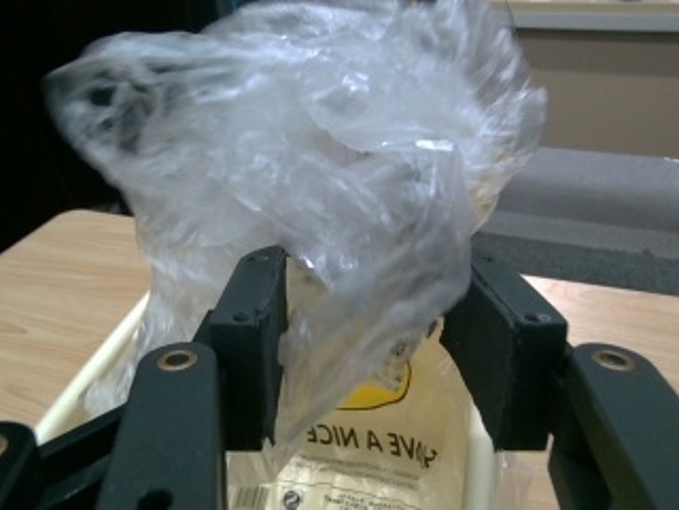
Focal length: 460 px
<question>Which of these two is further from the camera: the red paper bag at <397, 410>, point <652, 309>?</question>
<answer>not in frame</answer>
<question>Estimate the distance from the camera to point <497, 404>. Answer in m. Leave out the unit.</question>
<answer>0.078</answer>
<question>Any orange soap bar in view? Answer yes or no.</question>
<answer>no</answer>
<question>Where in the image do you see a yellow smiley bag, and how far from the camera (in m)?</question>
<answer><380, 436>, 0.270 m</answer>
